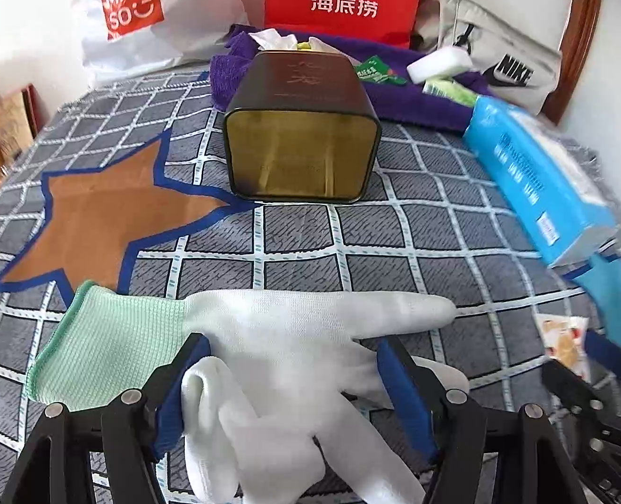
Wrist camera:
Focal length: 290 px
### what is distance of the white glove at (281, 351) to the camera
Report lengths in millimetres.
114 mm

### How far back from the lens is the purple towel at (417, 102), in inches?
9.1 in

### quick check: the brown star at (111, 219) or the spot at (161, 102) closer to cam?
the brown star at (111, 219)

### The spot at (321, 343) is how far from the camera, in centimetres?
11.7 cm

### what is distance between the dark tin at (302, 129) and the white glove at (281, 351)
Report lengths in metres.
0.105 m

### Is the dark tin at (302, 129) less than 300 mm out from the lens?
yep

